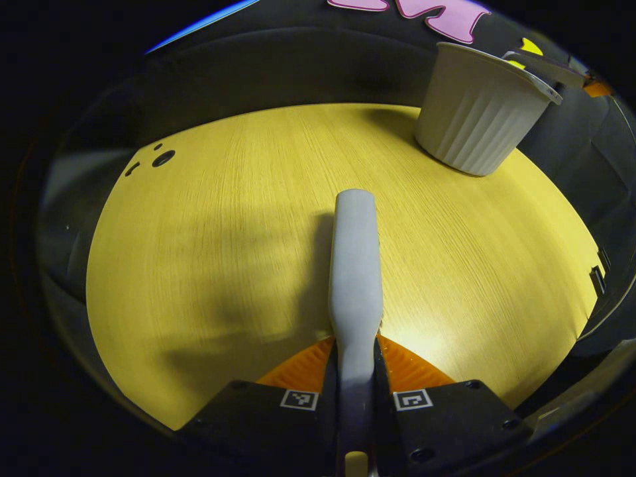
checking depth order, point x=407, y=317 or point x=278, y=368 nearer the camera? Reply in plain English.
Point x=278, y=368.
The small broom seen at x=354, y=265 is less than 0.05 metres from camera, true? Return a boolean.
False
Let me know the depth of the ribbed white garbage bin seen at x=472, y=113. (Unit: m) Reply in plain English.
Approximately 0.183 metres.
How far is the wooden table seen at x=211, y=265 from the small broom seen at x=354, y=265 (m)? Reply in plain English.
My estimate is 0.147 metres.
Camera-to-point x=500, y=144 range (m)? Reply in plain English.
Maybe 0.196 metres.
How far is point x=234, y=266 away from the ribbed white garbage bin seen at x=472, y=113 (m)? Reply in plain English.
About 0.364 metres.
